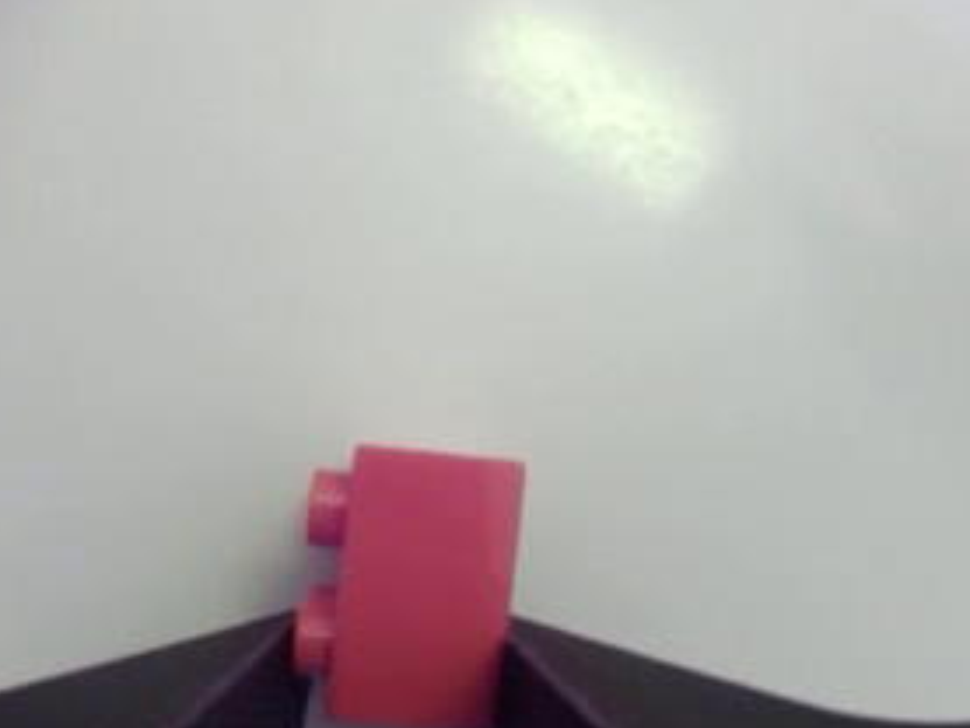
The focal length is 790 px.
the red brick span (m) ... 0.035
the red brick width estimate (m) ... 0.023
